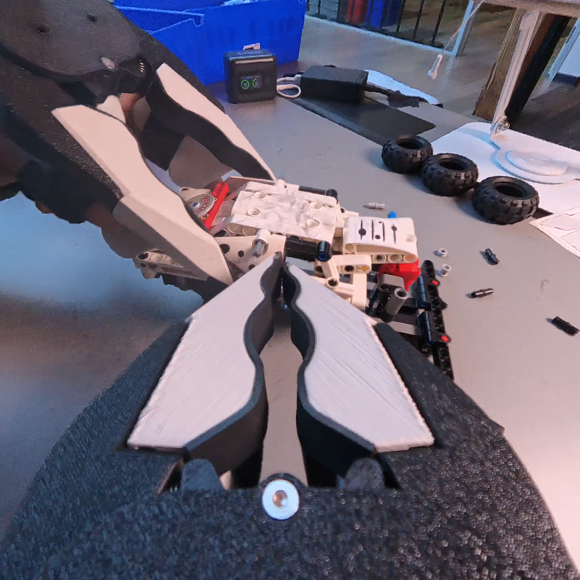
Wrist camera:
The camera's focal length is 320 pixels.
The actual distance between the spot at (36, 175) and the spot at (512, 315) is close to 30.3 cm.
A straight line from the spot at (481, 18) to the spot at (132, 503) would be 598.0 cm long.
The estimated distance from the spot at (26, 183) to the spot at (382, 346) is 17.0 cm.
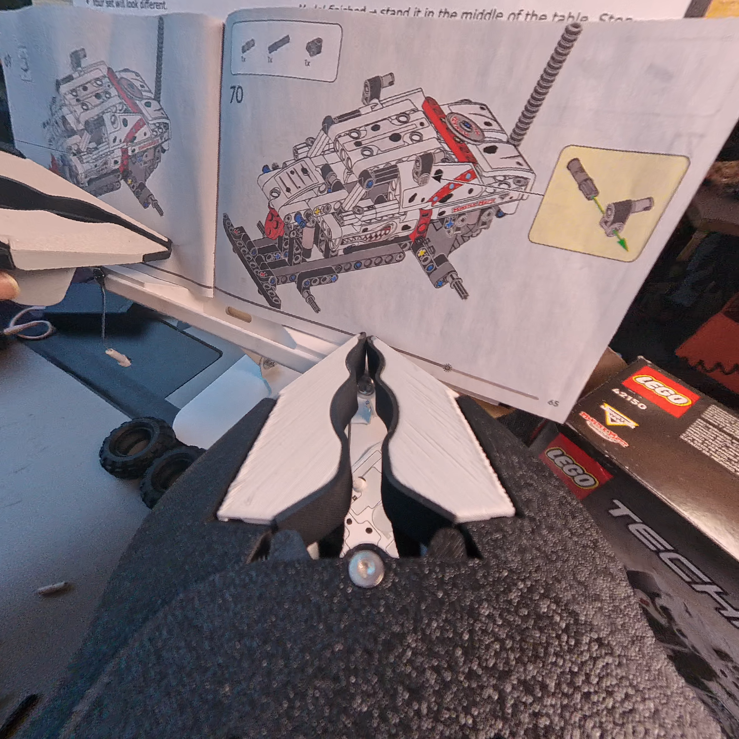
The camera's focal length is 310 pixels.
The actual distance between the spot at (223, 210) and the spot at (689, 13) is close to 18.2 cm.
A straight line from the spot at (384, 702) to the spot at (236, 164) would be 19.4 cm long.
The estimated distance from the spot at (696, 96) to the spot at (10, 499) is 46.4 cm.
